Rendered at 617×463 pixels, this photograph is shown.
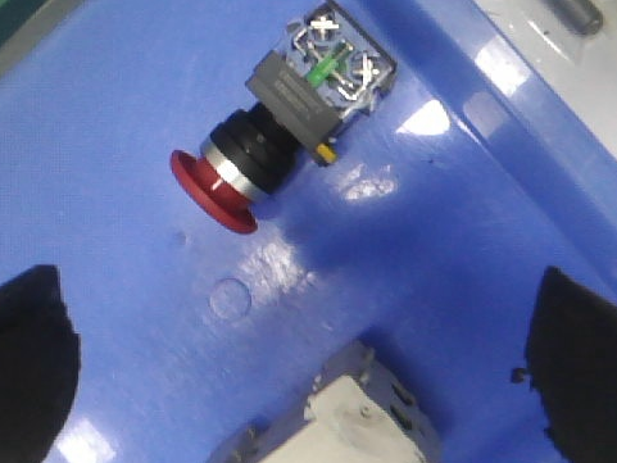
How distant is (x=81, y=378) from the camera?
25.0cm

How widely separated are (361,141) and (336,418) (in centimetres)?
9.2

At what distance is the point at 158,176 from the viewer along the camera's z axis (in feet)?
0.780

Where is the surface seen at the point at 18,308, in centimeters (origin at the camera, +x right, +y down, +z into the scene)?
(-3.7, 1.0, 8.3)

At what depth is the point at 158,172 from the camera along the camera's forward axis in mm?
237

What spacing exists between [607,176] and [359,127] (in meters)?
0.081

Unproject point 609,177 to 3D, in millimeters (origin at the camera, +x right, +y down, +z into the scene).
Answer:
(87, -16, 182)

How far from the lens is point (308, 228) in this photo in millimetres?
228

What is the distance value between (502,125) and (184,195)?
0.117 m

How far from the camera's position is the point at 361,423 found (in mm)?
195

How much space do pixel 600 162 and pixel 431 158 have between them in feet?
0.181

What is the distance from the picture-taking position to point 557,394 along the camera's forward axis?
94mm

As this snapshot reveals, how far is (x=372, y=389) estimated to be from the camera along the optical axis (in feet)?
0.654

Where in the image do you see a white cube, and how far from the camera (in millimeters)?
(334, 448), 197 millimeters

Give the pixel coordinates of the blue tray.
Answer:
[513,217]

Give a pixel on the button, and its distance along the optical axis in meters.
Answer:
[282,121], 0.197 meters

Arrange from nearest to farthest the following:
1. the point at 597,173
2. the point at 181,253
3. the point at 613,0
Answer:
1. the point at 597,173
2. the point at 613,0
3. the point at 181,253

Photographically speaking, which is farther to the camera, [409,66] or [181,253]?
[181,253]

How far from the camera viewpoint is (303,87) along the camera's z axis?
0.195 meters

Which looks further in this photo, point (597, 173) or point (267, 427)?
point (267, 427)
